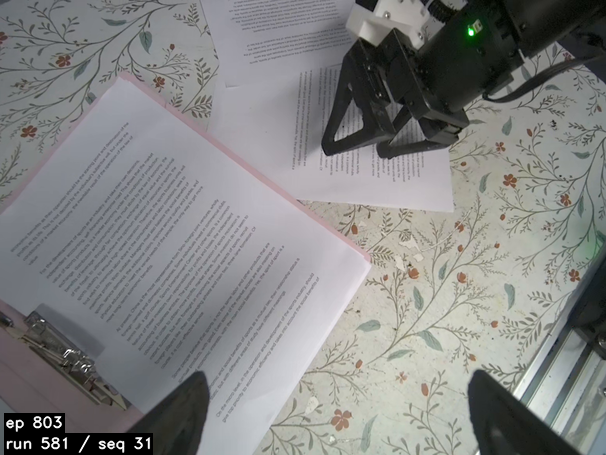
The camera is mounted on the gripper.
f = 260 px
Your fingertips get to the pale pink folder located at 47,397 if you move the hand 24.1 cm left, 12.3 cm down and 8.1 cm forward.
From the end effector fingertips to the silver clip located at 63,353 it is 27.8 cm.
